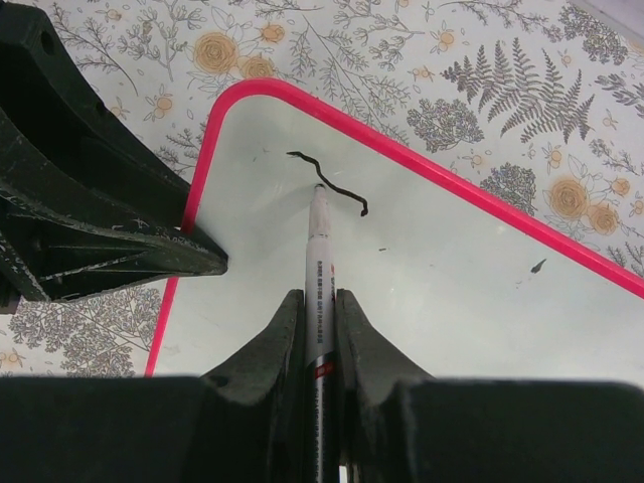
what depth is pixel (618, 249) at
A) 19.3 centimeters
B) 8.9 centimeters
C) 90.4 centimeters
D) 41.7 centimeters
D
what depth is pixel (475, 70) at
A) 41.9 centimeters
B) 69.3 centimeters
A
what depth is pixel (462, 33) at
A) 28.7 centimeters
B) 42.1 centimeters
B
what depth is pixel (602, 309) at
A) 10.8 centimeters
B) 17.6 centimeters
B
what depth is pixel (143, 342) at
A) 19.0 centimeters
B) 9.9 centimeters
C) 36.5 centimeters
D) 70.2 centimeters
C
what depth is pixel (203, 194) at
A) 36.5 centimeters
B) 67.4 centimeters
C) 19.7 centimeters
C
What is the depth value of pixel (153, 104)?
A) 38.5 centimeters
B) 78.2 centimeters
A
